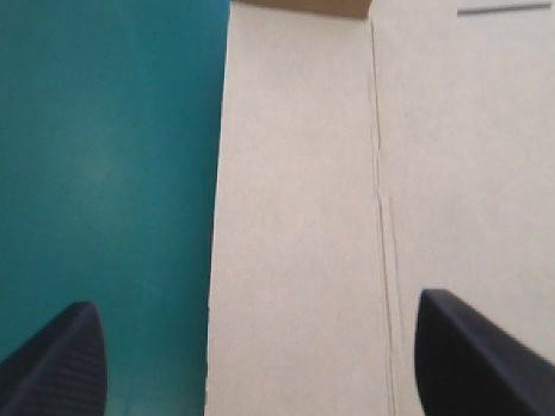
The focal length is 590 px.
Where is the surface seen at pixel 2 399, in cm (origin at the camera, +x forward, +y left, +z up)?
(8.1, 3.7, -2.6)

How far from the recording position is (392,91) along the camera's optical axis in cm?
38.7

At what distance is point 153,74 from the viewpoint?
1.387ft

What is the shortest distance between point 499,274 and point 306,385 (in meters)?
0.12

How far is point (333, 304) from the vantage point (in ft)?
1.07

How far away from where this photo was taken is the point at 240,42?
37.7cm

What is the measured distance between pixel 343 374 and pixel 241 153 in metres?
0.14

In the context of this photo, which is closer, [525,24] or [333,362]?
[333,362]

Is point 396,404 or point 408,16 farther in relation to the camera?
point 408,16

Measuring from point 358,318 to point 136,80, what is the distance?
23.3cm

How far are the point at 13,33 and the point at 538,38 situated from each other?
38.5 cm

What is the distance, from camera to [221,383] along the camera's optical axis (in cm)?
30.0

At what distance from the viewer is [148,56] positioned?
430 mm

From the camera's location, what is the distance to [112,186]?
39.1 centimetres

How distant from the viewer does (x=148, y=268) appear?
36.5 centimetres

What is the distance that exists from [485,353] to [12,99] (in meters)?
0.42

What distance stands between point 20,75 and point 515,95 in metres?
0.35

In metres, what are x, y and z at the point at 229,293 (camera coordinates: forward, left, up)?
(0.317, 0.026, -0.046)

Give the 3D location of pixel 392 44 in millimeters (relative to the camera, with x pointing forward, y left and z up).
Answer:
(401, -77, 111)

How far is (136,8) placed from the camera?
17.74 inches
